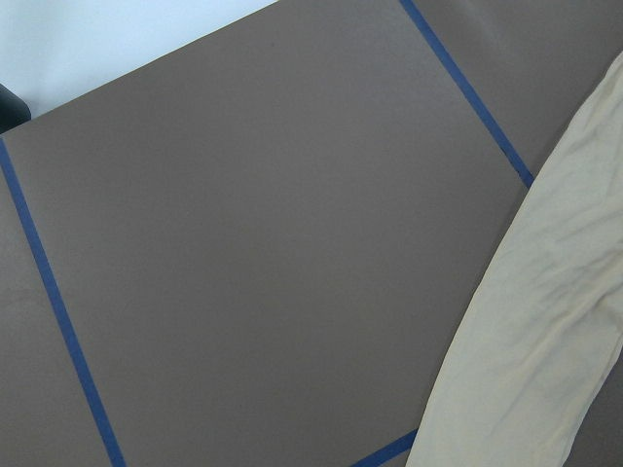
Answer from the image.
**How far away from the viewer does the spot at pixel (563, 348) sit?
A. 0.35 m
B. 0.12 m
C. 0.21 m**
A.

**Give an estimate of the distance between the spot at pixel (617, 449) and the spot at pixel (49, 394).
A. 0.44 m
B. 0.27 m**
A.

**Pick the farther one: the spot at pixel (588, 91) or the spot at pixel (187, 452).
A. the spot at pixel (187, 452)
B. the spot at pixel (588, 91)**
B.

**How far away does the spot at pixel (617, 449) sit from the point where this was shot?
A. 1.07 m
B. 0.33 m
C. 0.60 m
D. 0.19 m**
B.

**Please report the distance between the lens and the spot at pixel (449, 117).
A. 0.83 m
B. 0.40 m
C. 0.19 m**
B.

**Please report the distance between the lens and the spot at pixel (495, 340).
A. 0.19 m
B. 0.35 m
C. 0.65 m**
B.

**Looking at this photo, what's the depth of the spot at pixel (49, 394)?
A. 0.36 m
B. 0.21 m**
A.

